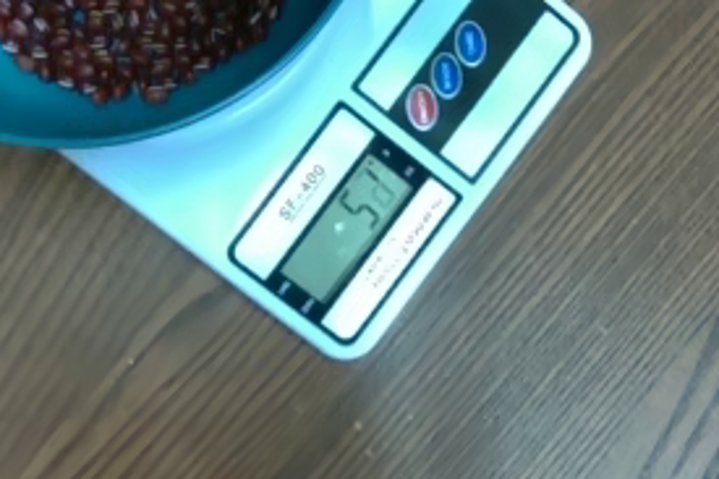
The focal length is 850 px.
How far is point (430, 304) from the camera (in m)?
0.317
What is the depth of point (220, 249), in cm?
29.7
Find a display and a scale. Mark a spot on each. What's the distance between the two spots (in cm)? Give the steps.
Display: pixel (372, 197), depth ≈ 30.0 cm
Scale: pixel (320, 192), depth ≈ 29.8 cm
Gap in the image plane ≈ 1.8 cm
Depth gap = 30.0 - 29.8 = 0.2 cm
Total distance = √(gap in the image plane² + depth gap²) = √(1.8² + 0.2²) = 1.8 cm
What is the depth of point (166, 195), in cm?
29.7
